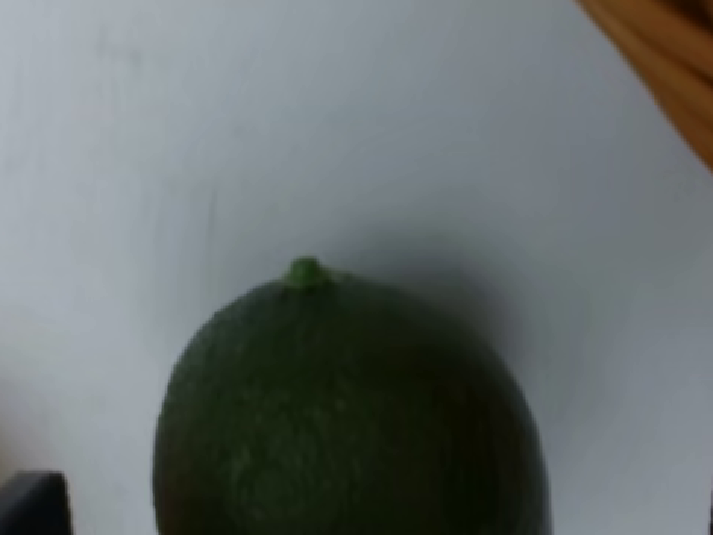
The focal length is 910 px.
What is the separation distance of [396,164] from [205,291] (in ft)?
0.13

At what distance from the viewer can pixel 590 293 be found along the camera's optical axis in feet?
0.53

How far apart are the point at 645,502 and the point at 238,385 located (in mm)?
95

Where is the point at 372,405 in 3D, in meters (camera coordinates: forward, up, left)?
(0.113, -0.017, -0.002)

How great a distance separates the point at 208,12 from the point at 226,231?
0.04 m

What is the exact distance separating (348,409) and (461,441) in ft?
0.05

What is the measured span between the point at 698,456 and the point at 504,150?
0.07 meters

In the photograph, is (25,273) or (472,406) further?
(25,273)

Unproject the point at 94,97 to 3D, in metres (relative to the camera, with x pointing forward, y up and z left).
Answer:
(0.148, 0.027, 0.042)

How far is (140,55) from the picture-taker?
0.15m

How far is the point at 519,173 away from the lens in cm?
15.3

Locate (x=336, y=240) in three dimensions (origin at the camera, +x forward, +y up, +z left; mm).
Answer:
(156, 5, 4)

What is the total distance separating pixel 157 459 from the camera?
5.07 inches

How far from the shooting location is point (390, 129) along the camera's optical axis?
150 mm

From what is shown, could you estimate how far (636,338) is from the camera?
0.16 metres

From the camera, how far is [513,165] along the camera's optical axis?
0.501 feet

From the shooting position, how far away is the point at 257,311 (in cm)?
12.7

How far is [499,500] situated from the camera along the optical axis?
0.12m

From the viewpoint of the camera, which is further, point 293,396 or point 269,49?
point 269,49

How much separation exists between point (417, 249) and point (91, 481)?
7.5cm

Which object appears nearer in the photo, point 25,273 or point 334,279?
point 334,279
